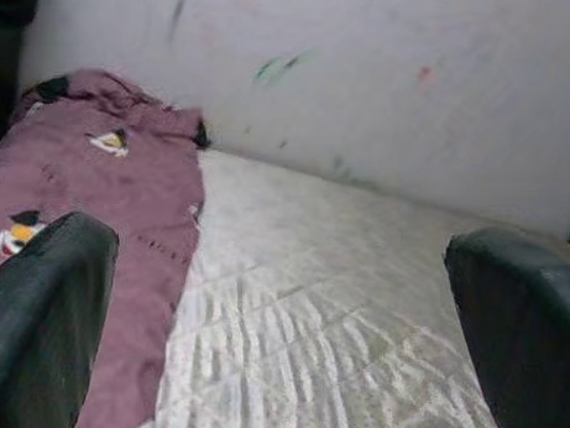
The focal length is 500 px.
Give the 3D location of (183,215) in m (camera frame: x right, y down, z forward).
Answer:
(-0.198, 0.004, 0.970)

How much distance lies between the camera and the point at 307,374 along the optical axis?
729 millimetres

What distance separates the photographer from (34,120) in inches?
44.60

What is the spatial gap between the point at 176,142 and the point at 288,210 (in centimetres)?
33.9

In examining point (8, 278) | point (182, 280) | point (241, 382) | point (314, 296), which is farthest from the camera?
point (314, 296)

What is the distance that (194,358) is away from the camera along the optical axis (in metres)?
0.670

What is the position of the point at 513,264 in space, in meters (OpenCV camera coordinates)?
(0.036, 0.008, 0.083)

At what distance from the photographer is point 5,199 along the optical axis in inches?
32.46

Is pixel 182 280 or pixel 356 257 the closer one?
pixel 182 280

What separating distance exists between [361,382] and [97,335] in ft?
2.366

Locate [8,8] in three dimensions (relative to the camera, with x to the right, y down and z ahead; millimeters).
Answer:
(-564, -420, 983)

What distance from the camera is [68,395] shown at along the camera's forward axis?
7.6 cm

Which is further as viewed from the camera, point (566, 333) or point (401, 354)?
point (401, 354)

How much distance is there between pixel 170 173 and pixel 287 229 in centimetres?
28.8

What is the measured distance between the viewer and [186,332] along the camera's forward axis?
2.319 ft

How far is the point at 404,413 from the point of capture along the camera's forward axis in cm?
73.4

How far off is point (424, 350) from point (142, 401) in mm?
531

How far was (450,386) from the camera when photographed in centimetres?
82.8

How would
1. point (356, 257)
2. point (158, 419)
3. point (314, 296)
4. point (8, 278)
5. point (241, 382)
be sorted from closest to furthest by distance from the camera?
point (8, 278), point (158, 419), point (241, 382), point (314, 296), point (356, 257)

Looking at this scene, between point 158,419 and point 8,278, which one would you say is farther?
point 158,419

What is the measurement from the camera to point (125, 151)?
1119 mm

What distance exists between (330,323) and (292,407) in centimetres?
22.1

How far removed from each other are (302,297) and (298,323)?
0.252 feet
